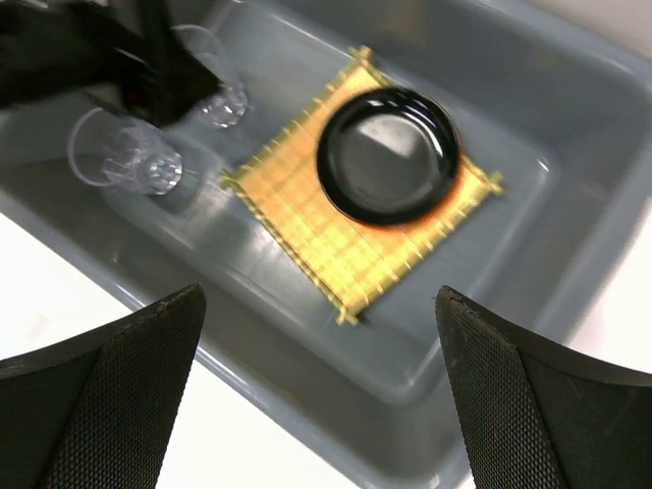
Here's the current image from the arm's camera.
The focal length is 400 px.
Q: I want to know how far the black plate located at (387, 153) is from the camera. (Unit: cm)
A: 43cm
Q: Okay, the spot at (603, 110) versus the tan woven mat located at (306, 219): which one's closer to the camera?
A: the spot at (603, 110)
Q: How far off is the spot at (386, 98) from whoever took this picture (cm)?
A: 43cm
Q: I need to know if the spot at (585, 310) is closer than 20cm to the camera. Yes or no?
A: no
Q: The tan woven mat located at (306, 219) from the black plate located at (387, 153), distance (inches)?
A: 5in
